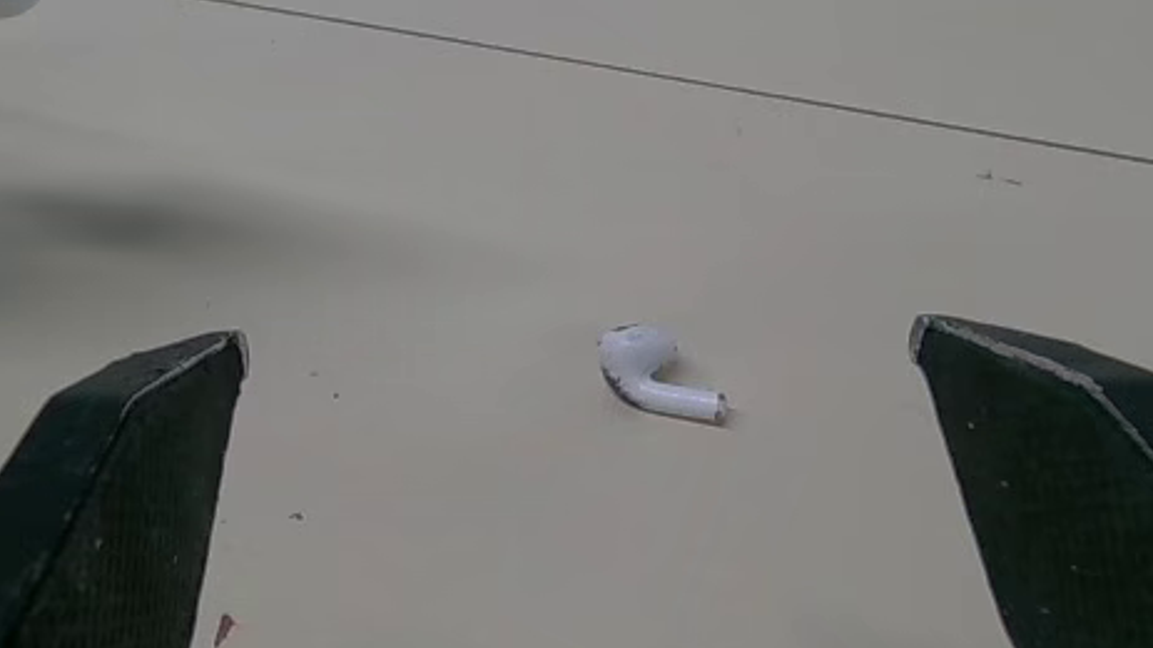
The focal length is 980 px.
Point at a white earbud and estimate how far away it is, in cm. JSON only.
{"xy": [633, 350], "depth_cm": 20.3}
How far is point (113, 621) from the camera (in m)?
0.068
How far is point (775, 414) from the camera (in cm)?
19.3
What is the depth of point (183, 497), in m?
0.084
